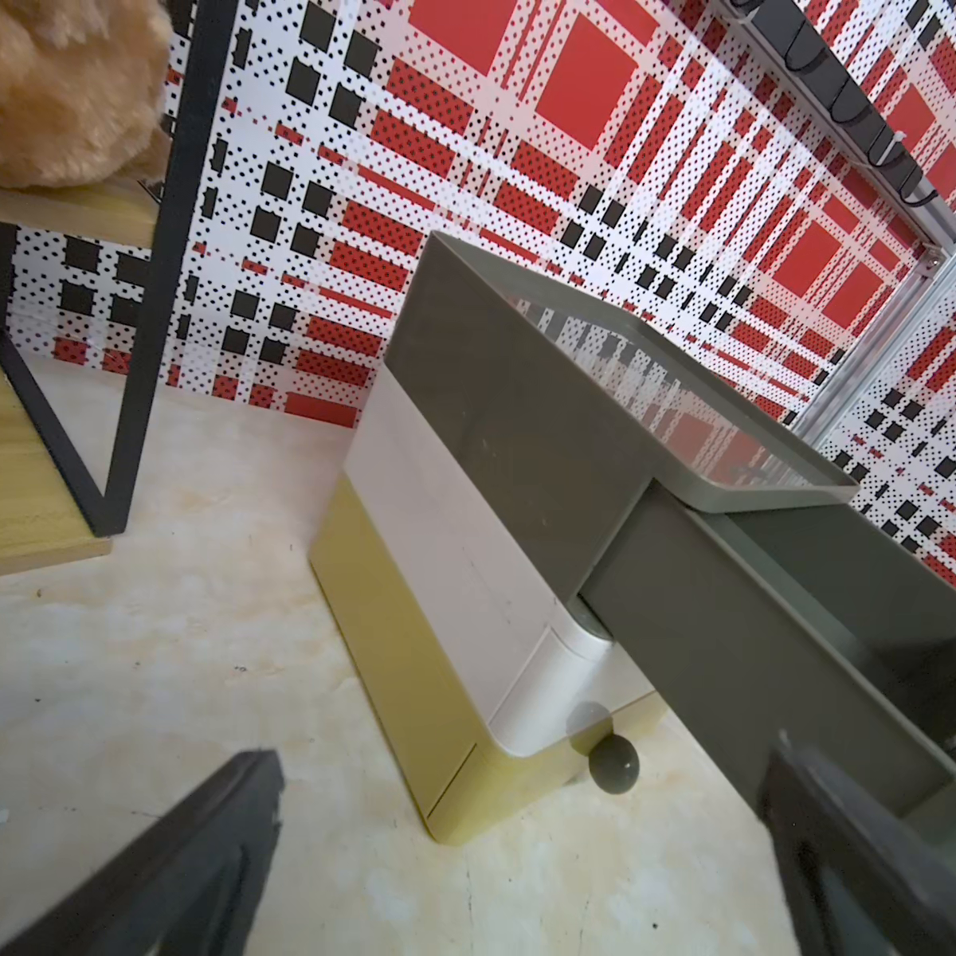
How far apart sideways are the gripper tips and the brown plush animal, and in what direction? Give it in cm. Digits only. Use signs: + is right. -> -13.5
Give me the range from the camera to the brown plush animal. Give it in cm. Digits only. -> 14.2
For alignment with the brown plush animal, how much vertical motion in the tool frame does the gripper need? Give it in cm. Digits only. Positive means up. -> 10.8
